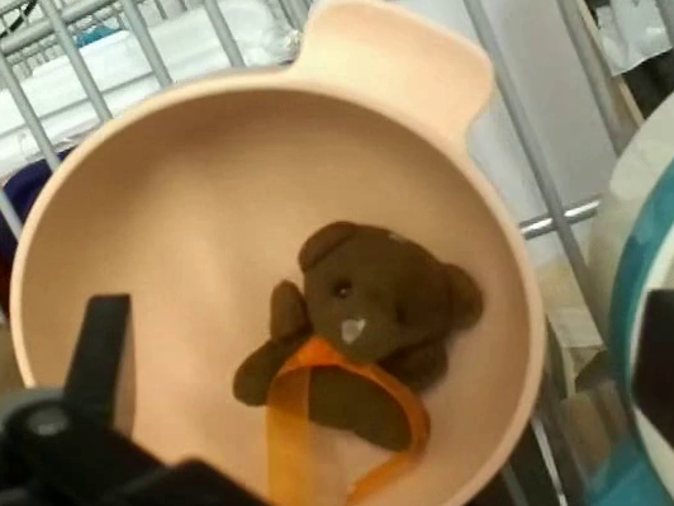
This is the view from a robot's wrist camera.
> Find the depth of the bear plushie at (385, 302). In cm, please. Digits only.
22.2
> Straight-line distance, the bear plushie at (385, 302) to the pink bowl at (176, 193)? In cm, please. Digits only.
5.7
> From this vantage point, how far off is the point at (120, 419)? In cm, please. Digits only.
13.0
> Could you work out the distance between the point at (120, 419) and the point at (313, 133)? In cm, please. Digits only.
10.2
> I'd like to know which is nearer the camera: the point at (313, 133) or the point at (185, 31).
point at (313, 133)
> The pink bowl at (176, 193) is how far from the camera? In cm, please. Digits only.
22.7
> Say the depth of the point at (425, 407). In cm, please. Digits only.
22.8
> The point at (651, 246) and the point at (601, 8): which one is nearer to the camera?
point at (651, 246)
